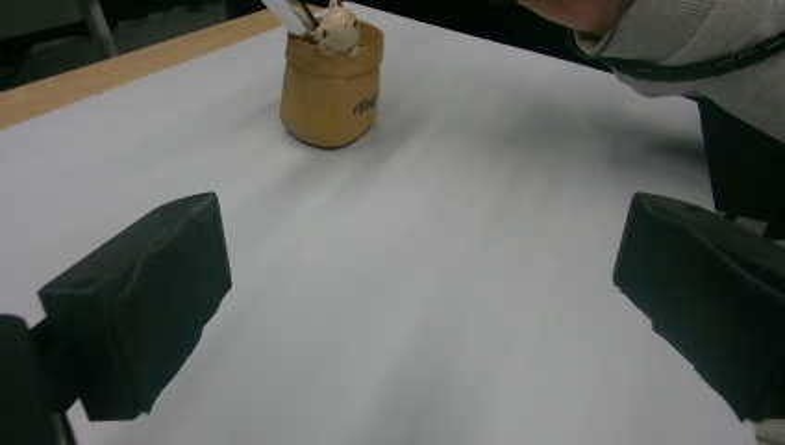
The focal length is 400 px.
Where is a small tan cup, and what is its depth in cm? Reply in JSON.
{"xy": [330, 84], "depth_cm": 28.9}
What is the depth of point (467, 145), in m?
0.355
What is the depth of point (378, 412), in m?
0.180
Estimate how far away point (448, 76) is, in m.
0.459
